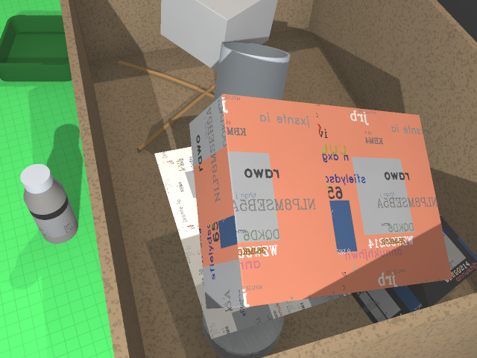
[request] Of the box at <311, 201> and the tray at <34, 48>, which one is farther from the camera?
a. the tray
b. the box
[reply] a
[request] Of the spot at pixel <400, 211> and the spot at pixel <229, 90>, which one is farther from the camera?
a. the spot at pixel <229, 90>
b. the spot at pixel <400, 211>
[reply] a
[request] Of the bottle at <48, 204> and the spot at pixel <285, 139>, which one is farther from the camera?
a. the spot at pixel <285, 139>
b. the bottle at <48, 204>
[reply] b
[request] Of the spot at pixel <258, 48> and the spot at pixel <209, 121>, which one is farther from the camera?
a. the spot at pixel <209, 121>
b. the spot at pixel <258, 48>
[reply] b
[request] Less than 0.2 metres from the camera: is that where the spot at pixel <256, 133> is?
a. No
b. Yes
[reply] a
